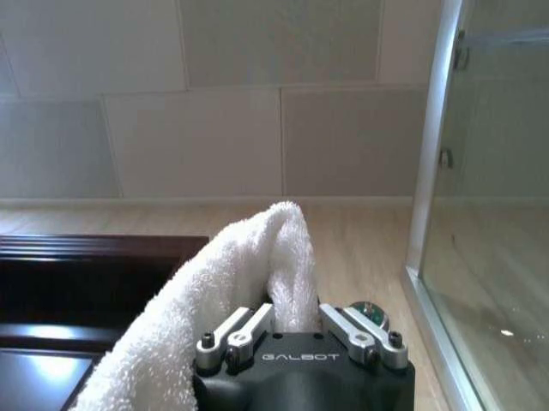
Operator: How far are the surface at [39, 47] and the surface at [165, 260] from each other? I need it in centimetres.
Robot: It's about 73.2 centimetres.
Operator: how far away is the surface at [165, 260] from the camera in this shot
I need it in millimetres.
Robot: It's about 763 millimetres away.
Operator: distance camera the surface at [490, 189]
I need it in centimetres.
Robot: Roughly 43.7 centimetres.
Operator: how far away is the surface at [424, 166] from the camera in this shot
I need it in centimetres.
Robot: Roughly 58.3 centimetres.
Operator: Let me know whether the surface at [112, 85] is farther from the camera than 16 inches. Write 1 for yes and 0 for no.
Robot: 1
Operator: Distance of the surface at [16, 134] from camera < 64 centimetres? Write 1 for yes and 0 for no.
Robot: 0
